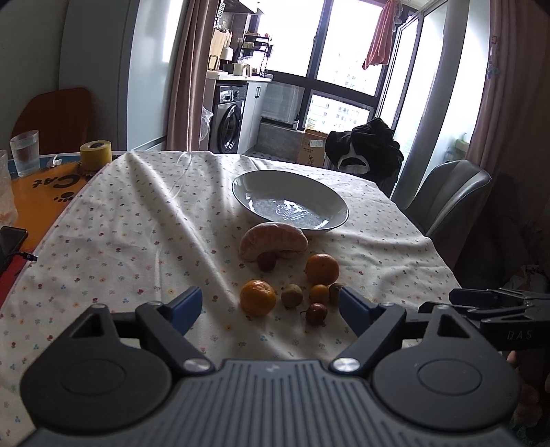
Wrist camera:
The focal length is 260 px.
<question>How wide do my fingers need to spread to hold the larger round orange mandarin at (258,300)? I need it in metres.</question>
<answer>0.038 m.</answer>
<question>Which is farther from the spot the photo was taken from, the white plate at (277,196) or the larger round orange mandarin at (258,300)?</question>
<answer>The white plate.</answer>
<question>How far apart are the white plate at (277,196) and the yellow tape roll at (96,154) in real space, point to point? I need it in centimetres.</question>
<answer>42.2 cm.</answer>
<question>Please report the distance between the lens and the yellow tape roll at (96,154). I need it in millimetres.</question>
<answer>460 mm.</answer>
